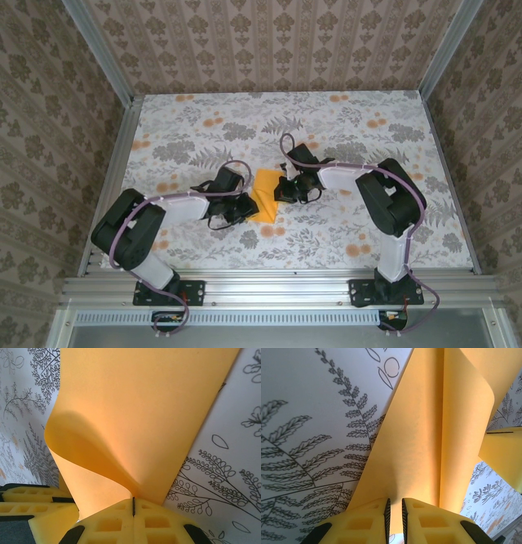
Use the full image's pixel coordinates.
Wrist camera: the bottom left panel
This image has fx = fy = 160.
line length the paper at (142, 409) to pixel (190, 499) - 2 inches
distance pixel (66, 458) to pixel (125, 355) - 3 inches
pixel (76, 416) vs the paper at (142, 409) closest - the paper at (142, 409)
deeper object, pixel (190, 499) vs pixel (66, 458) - pixel (66, 458)
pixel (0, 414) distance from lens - 9 inches
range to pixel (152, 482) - 3 inches
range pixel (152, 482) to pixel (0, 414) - 10 inches
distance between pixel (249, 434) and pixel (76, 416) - 3 inches
